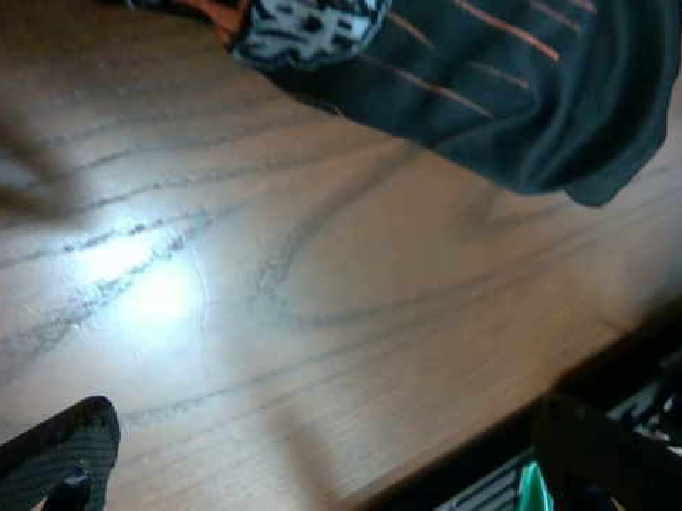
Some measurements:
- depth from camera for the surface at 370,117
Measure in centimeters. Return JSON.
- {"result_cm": 14.9}
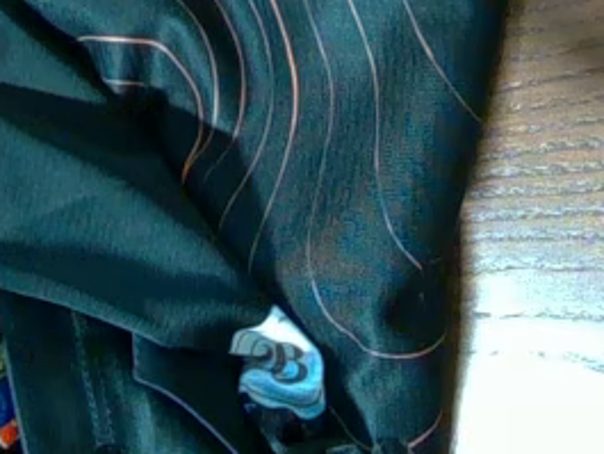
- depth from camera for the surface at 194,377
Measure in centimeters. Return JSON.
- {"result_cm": 16.8}
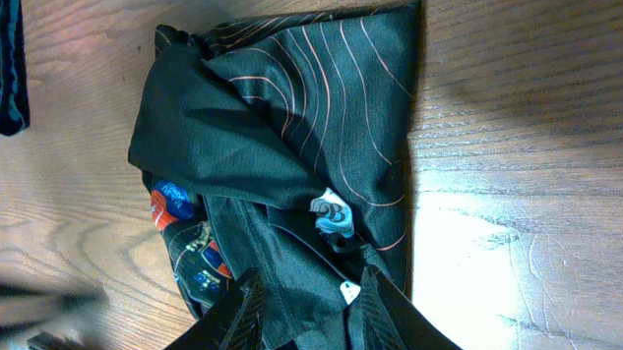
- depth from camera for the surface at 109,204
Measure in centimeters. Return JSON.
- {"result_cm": 35.5}
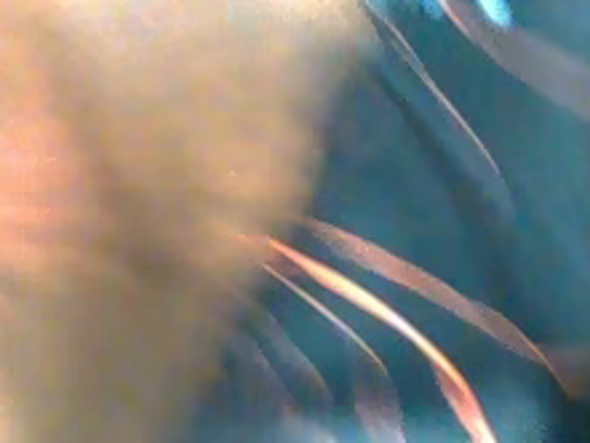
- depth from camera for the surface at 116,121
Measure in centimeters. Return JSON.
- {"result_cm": 29.6}
